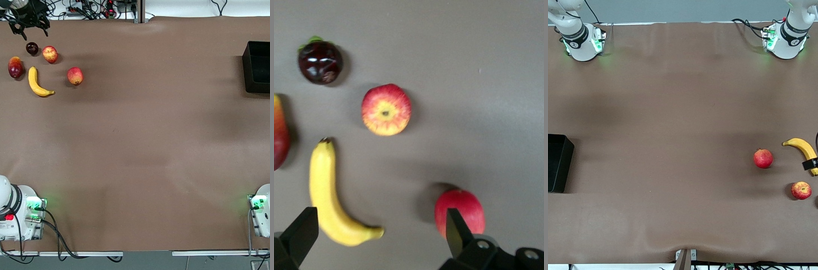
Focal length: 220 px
true distance the banana seen at (331,197) to the apple seen at (386,109)	167 millimeters
the surface at (534,216) depth (from camera)	389 millimeters
closer to viewer the apple seen at (386,109) vs the banana seen at (331,197)	the apple
the surface at (480,104) distance from lens	351 millimeters
the surface at (410,42)–the surface at (302,28) distance	164 millimeters
camera depth of the surface at (409,26)	324 millimeters
